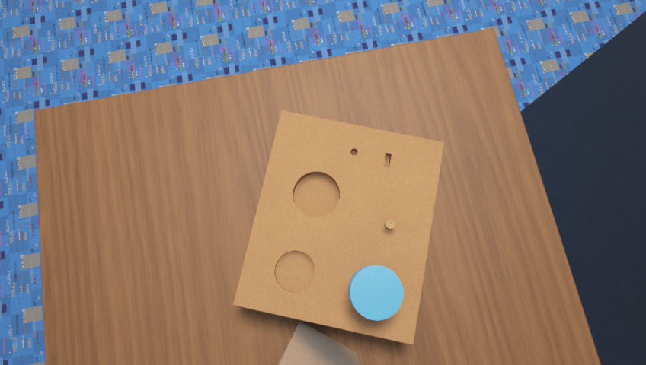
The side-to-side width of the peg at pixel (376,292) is 4.4 centimetres.
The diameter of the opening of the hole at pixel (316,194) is 4.4 centimetres.
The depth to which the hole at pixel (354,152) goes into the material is 0.7 centimetres.
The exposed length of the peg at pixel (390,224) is 1.0 centimetres.
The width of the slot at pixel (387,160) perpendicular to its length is 0.5 centimetres.
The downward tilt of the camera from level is 78°.
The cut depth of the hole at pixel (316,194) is 1.1 centimetres.
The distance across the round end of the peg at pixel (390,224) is 0.9 centimetres.
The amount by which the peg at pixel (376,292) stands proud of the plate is 3.2 centimetres.
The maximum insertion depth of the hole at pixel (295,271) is 0.5 centimetres.
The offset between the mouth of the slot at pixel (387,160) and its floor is 0.8 centimetres.
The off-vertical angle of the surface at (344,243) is 90°.
